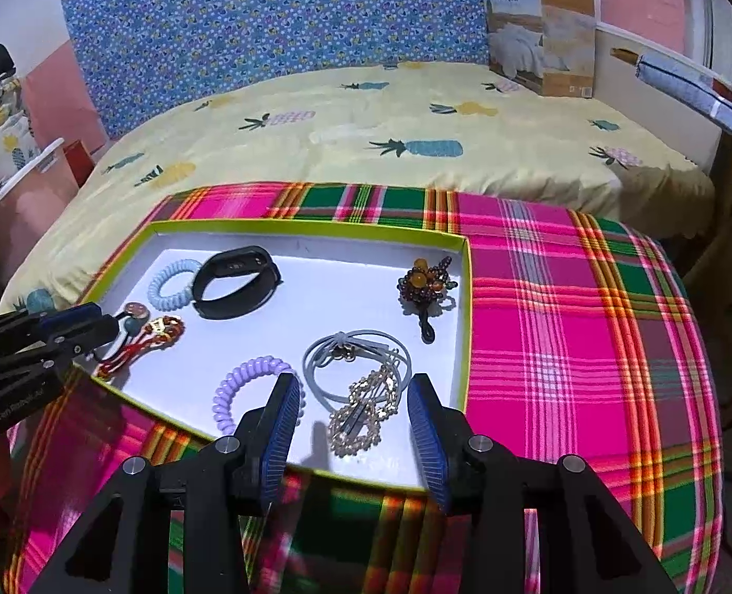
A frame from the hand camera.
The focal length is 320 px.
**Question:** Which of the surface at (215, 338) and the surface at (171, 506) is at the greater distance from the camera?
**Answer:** I think the surface at (215, 338).

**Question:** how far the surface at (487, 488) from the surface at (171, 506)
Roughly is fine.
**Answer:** Just about 8cm.

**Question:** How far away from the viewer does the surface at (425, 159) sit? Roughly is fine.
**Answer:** Approximately 49cm.

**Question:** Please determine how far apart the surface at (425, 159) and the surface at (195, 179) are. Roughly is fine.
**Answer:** The distance is about 43cm.

